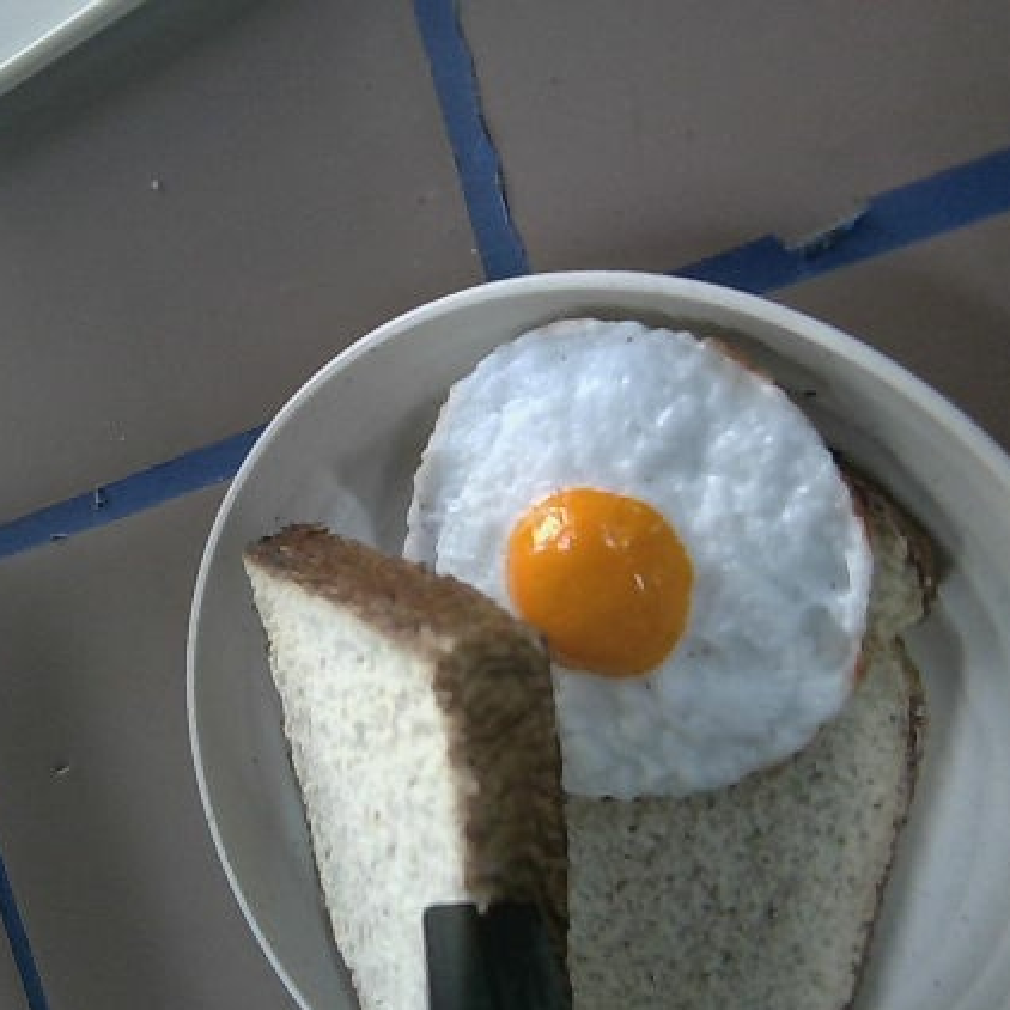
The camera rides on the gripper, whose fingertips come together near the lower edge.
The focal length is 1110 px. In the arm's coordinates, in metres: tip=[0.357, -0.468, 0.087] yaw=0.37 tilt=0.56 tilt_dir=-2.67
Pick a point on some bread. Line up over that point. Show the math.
Bread: at (412, 688)
Spot straight below the gripper: (659, 808)
Error right in the picture ~ -0.011 m
Error up in the picture ~ 0.042 m
Picture right, in the arm's axes = (cos(yaw), sin(yaw)) = (cos(0.37), sin(0.37)) = (0.932, 0.362)
Picture up, in the arm's axes = (-sin(yaw), cos(yaw)) = (-0.362, 0.932)
Move = error right * picture right + error up * picture up = -0.011 * (0.932, 0.362) + 0.042 * (-0.362, 0.932) = (-0.025, 0.035) m
New position = tip + move = (0.357, -0.468) + (-0.025, 0.035) = (0.332, -0.433) m
Length of the move = sqrt((-0.025)**2 + 0.035**2) = 0.043 m
Lined up before the move (within 0.02 m)? 0.043 >= 0.02, so no
